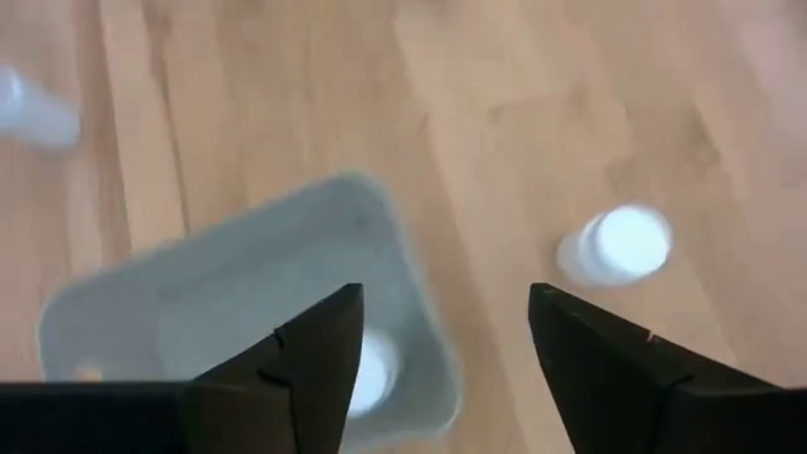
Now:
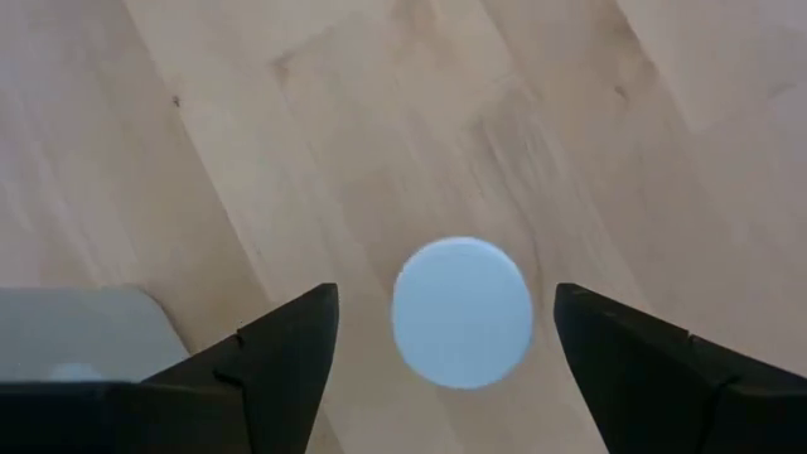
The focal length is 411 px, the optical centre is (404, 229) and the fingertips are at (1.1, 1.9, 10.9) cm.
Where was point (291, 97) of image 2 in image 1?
[498, 135]
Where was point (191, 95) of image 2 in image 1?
[438, 119]
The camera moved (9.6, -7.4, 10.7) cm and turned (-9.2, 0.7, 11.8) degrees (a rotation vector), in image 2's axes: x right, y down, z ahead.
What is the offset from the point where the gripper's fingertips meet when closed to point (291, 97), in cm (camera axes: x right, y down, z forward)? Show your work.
Same point in image 1: (498, 135)
Lens distortion: small
Corrected for the turn = (498, 135) rotated by (9.2, -0.7, -11.8) degrees = (468, 45)
Parallax in x = 468 - 291 = 177 px
Pixels from centre = 468 - 404 = 64 px
Depth = (focal length · move right - pixels from centre · move ahead) / parallax = (411 · 9.6 - 64 · 10.7) / 177 = (3945.6 - 684.8) / 177 = 3260.8 / 177 = 18.4 cm
Right of the camera = (x - centre x) · depth / focal length = (291 - 404) · 18.4 / 411 = -5.1 cm
Down from the camera = (y - centre y) · depth / focal length = (97 - 229) · 18.4 / 411 = -5.9 cm
From the fingertips = (right, down, depth) - fingertips = (-5.1, -5.9, 18.4) - (1.1, 1.9, 10.9) = (-6.2, -7.8, 7.5) cm
Between the fingers? no
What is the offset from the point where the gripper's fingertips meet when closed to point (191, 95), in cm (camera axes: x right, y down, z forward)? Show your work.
Same point in image 1: (438, 119)
Lens distortion: small
Corrected for the turn = (438, 119) rotated by (9.2, -0.7, -11.8) degrees = (403, 40)
Parallax in x = 403 - 191 = 212 px
Pixels from centre = 403 - 404 = -1 px
Depth = (focal length · move right - pixels from centre · move ahead) / parallax = (411 · 9.6 - (-1) · 10.7) / 212 = (3945.6 - (-10.7)) / 212 = 3956.3 / 212 = 18.7 cm
Right of the camera = (x - centre x) · depth / focal length = (191 - 404) · 18.7 / 411 = -9.7 cm
Down from the camera = (y - centre y) · depth / focal length = (95 - 229) · 18.7 / 411 = -6.1 cm
From the fingertips = (right, down, depth) - fingertips = (-9.7, -6.1, 18.7) - (1.1, 1.9, 10.9) = (-10.8, -8.0, 7.8) cm
Between the fingers? no
